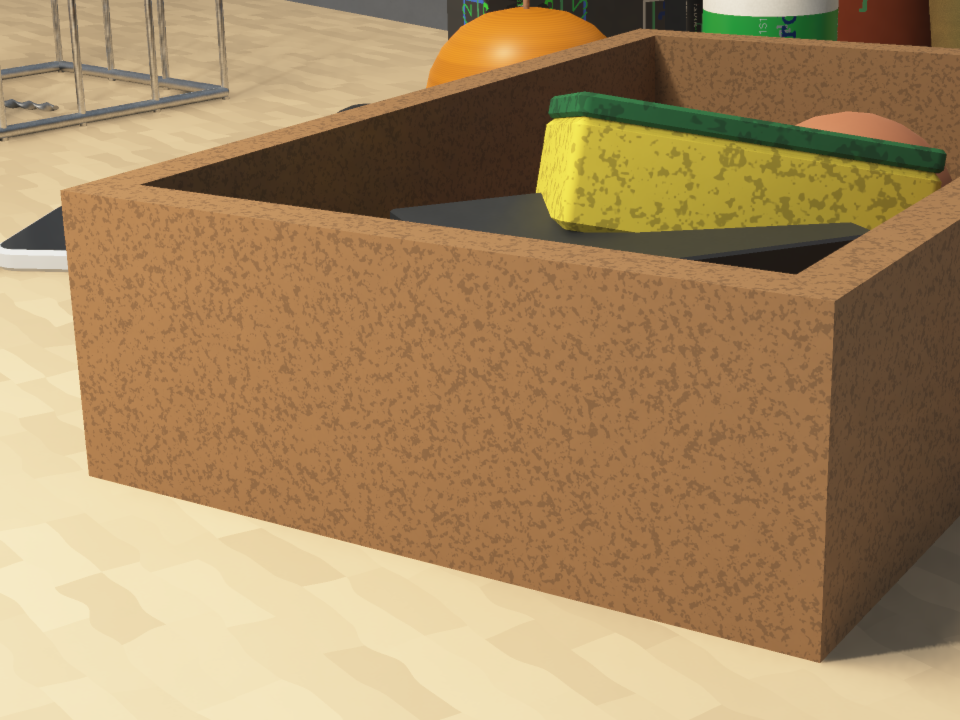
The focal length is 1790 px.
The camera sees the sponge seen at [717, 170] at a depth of 44.3cm.
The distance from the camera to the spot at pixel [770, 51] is 63.3cm.
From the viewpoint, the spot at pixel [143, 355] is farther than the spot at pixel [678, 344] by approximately 8.3cm.
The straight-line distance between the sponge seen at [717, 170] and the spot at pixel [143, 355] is 14.8cm.
